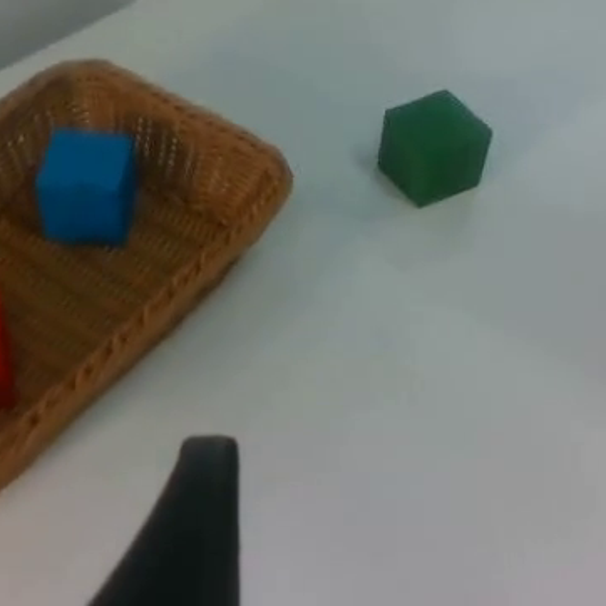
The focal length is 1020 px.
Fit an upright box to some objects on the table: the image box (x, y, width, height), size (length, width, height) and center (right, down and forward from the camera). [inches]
- green cube: [378, 90, 114, 118]; [2.1, 2.0, 1.9]; [3.2, -3.7, 26.3] in

